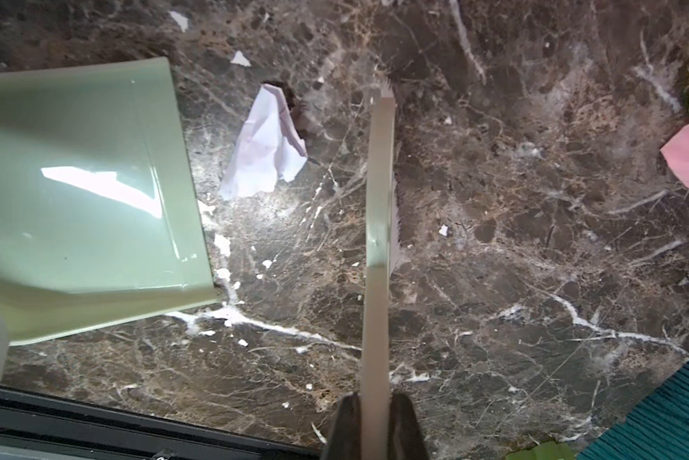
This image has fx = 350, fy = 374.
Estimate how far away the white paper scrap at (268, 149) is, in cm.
17.7
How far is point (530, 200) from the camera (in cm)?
23.1
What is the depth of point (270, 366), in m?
0.26
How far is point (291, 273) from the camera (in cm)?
22.9
